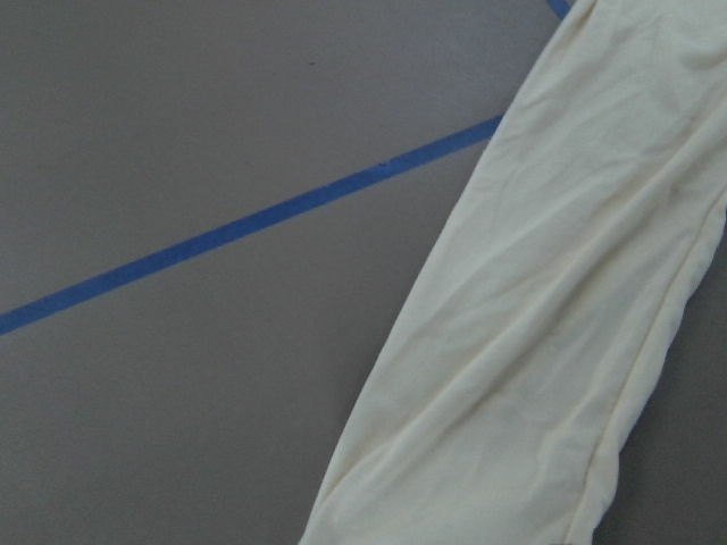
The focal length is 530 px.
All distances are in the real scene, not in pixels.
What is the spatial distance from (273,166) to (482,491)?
176 millimetres

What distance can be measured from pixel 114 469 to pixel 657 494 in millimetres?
214

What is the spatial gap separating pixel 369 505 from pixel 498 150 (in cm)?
17.2

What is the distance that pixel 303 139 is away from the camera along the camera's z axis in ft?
0.887

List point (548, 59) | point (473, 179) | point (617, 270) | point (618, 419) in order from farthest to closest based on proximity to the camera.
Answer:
point (548, 59) > point (473, 179) > point (617, 270) > point (618, 419)

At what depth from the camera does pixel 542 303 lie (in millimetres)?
229

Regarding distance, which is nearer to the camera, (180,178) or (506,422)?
(506,422)

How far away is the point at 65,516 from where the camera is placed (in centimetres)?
20.8

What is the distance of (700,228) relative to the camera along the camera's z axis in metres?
0.237

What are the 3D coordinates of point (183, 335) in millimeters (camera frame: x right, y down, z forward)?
(-80, 26, 233)

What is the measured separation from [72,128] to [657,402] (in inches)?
12.18

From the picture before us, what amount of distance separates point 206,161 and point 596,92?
0.667ft

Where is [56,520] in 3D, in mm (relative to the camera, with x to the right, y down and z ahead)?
(-121, 97, 207)

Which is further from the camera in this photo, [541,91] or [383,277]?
[541,91]

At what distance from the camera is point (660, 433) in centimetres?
21.0

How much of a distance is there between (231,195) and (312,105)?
0.066 m

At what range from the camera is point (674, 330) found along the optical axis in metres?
0.222

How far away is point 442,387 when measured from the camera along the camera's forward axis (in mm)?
217

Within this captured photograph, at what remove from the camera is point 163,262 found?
247 millimetres

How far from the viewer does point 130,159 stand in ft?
0.886

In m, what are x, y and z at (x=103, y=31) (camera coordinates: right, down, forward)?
(-0.151, -0.142, 0.305)

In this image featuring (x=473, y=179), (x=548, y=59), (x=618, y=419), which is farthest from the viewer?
(x=548, y=59)

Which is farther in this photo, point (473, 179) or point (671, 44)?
point (671, 44)
